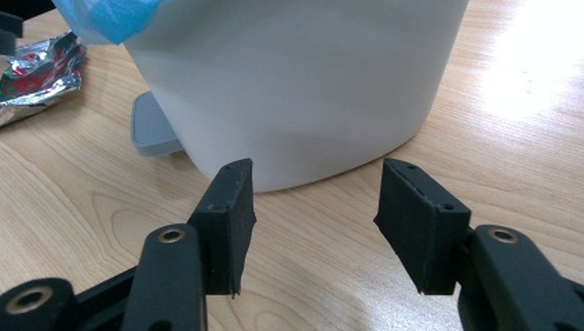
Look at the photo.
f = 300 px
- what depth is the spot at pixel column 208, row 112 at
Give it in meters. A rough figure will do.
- 0.14 meters
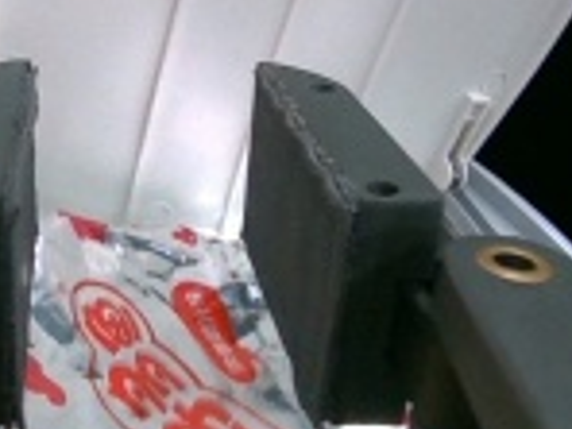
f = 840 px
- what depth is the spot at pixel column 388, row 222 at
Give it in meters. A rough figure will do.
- 0.09 meters
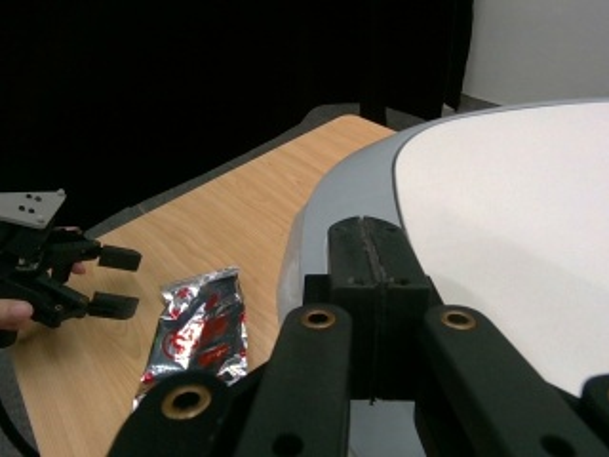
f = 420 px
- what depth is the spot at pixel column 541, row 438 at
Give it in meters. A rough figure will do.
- 0.05 meters
